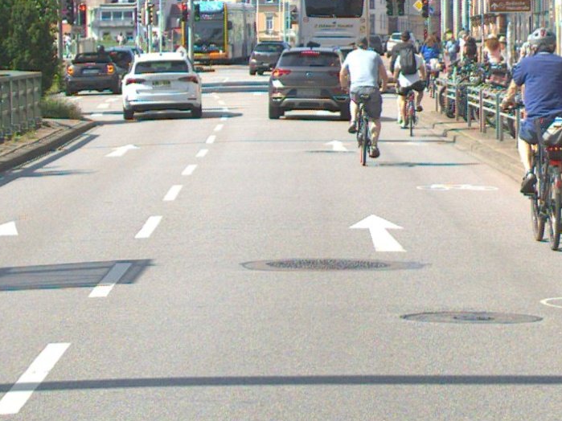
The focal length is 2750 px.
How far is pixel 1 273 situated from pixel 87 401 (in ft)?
25.9

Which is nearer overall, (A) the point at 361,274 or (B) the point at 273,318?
(B) the point at 273,318

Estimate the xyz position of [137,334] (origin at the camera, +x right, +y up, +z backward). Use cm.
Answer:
(-79, -68, -1520)

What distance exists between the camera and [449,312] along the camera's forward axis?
16.5 m

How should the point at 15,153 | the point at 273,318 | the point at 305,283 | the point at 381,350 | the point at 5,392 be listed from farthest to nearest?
the point at 15,153 → the point at 305,283 → the point at 273,318 → the point at 381,350 → the point at 5,392

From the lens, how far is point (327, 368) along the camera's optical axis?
44.0 feet

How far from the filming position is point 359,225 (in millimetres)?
24511

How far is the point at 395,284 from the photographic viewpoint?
18.4 metres

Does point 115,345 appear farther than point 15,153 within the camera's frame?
No

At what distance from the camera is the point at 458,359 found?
13890 mm

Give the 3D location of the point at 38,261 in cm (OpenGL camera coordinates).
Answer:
(-183, -38, -2089)

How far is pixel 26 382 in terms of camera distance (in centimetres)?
1311

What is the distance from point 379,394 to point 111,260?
8421 millimetres

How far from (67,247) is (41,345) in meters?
7.76

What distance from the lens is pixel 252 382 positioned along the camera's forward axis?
12993 millimetres

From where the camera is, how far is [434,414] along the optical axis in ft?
38.8

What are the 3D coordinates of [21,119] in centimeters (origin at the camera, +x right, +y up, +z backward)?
(-431, 151, -4581)

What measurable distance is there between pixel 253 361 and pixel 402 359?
75 cm

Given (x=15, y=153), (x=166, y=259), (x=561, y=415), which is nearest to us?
(x=561, y=415)

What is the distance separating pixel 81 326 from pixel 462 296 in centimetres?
293

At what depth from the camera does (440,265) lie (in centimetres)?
1988

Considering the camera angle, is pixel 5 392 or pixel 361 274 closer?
pixel 5 392

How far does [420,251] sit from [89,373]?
8.29 m
